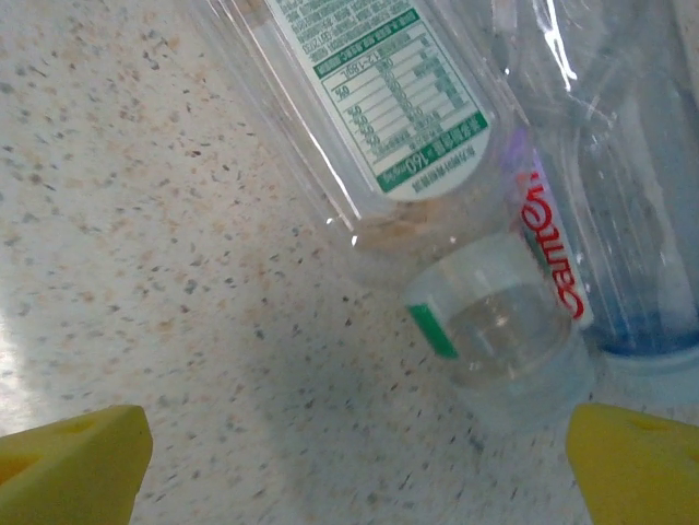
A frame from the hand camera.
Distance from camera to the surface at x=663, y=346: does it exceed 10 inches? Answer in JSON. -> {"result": false}
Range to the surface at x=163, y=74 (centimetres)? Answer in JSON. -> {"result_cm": 14.0}
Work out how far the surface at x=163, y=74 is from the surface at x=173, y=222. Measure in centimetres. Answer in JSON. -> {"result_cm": 4.9}
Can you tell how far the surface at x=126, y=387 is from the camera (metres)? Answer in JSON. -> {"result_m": 0.141}
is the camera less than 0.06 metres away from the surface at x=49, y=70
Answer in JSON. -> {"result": false}
